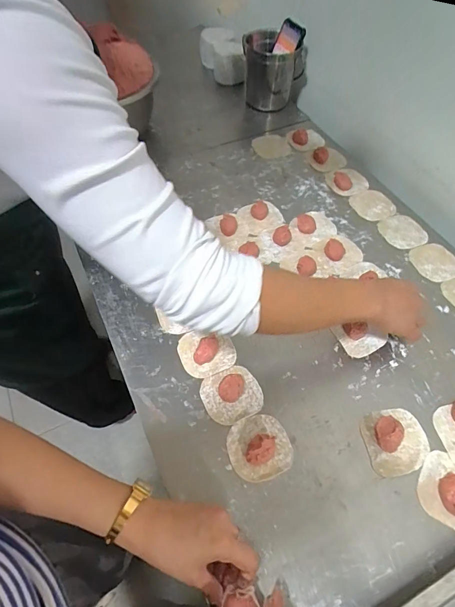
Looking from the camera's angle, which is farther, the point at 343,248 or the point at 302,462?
the point at 343,248

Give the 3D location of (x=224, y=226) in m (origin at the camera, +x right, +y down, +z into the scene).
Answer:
(-0.005, -0.139, 0.650)

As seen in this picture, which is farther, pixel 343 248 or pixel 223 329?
pixel 343 248

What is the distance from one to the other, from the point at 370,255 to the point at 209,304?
40.3cm

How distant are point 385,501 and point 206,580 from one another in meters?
0.223

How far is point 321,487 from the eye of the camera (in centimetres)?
43.1

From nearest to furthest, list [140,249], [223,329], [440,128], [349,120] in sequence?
1. [140,249]
2. [223,329]
3. [440,128]
4. [349,120]

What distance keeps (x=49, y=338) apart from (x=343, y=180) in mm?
635

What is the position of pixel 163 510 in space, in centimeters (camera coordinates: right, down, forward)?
(-6.2, 20.1, 35.0)

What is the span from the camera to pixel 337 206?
694 millimetres

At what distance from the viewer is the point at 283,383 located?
1.657ft

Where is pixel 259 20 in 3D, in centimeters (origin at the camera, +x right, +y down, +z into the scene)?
(8.4, -73.3, 93.2)

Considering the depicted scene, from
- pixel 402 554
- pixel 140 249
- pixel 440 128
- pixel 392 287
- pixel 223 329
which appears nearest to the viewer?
pixel 140 249

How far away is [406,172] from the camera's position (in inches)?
29.75

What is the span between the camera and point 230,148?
0.785 m

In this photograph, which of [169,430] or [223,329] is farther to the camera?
[169,430]

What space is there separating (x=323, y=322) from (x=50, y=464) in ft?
1.014

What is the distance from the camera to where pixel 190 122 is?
892mm

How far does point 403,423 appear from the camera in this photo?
0.474 metres

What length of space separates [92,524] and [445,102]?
875 mm

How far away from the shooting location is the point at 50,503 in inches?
12.47

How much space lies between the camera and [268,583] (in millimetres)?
383

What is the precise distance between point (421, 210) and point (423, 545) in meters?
0.588
